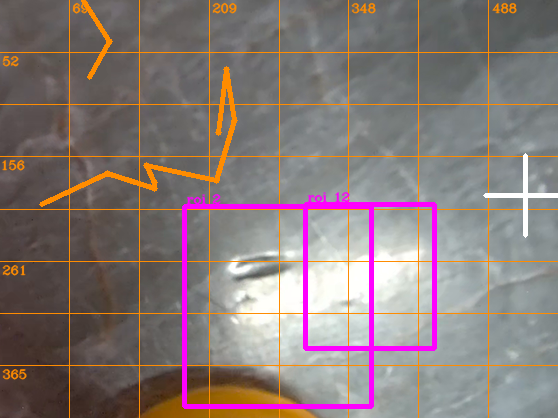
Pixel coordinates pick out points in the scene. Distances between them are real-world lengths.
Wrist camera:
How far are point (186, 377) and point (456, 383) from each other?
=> 5.3cm
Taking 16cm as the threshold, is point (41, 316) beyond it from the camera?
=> No
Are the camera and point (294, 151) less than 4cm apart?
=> No
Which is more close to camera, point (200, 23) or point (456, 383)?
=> Point (200, 23)
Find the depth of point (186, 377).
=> 8.4cm
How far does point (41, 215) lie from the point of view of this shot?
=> 6.6cm
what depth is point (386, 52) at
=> 7.9cm
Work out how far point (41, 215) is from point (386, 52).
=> 5.7cm
